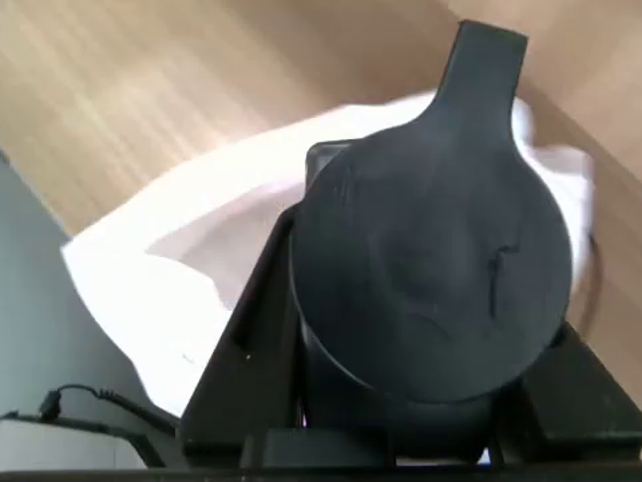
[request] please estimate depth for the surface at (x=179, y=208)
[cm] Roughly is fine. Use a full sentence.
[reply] In this image, the depth of the surface at (x=179, y=208) is roughly 29 centimeters.
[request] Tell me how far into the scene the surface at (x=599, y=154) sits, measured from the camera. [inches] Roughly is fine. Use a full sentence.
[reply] From where the picture was taken, the surface at (x=599, y=154) is about 18 inches away.
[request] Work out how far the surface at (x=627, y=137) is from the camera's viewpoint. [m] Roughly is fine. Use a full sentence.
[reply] The surface at (x=627, y=137) appears at a camera distance of 0.42 meters.
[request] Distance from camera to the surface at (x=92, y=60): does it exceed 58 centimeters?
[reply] No.
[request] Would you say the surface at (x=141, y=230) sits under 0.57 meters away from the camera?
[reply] Yes.
